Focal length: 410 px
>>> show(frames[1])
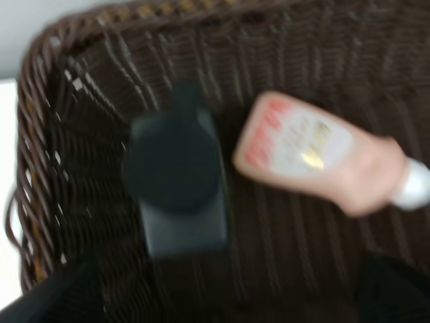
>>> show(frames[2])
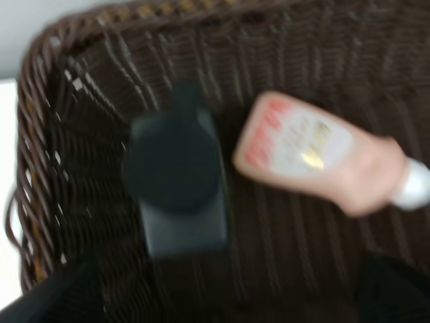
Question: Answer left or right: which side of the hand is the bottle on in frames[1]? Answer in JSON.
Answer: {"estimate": "right"}

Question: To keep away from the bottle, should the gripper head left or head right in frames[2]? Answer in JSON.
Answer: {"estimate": "left"}

